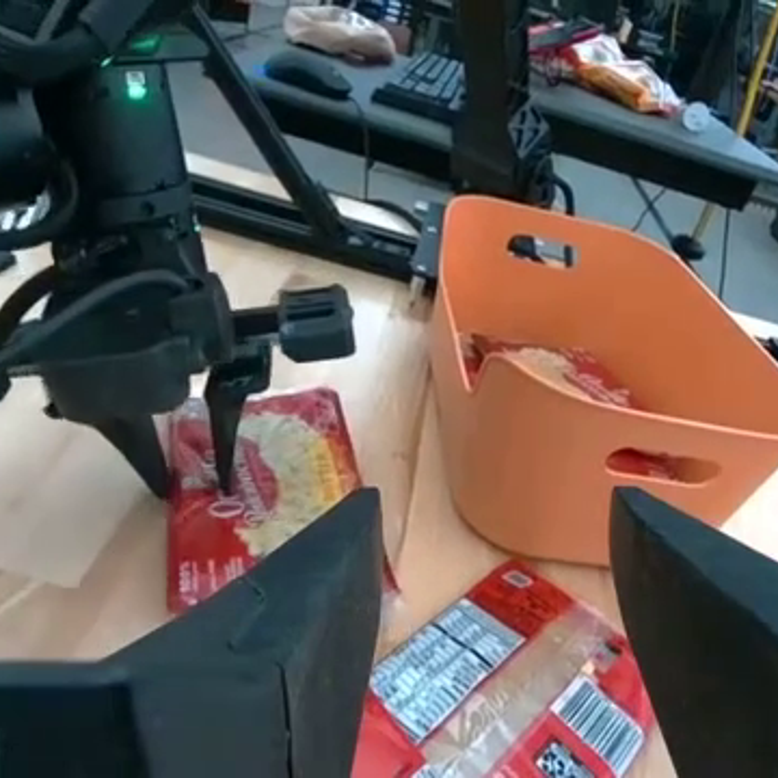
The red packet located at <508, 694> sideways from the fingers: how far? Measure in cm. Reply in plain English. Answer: The side offset from the fingertips to the red packet located at <508, 694> works out to 2.0 centimeters to the right.
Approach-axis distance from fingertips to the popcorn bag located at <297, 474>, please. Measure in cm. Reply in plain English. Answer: Along where the gripper points, the separation between its tips and the popcorn bag located at <297, 474> is 25.4 centimeters.
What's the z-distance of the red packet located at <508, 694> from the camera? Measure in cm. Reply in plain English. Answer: Along the camera's viewing axis, the red packet located at <508, 694> is 30.4 centimeters out.
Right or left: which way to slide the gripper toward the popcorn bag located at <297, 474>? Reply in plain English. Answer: The side of the gripper that the popcorn bag located at <297, 474> is on is the left.
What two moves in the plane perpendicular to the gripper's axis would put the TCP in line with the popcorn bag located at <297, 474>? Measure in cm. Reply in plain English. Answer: To line the gripper up with the popcorn bag located at <297, 474> in its own frame, it should move 8.9 centimeters to the left and 12.4 centimeters down.
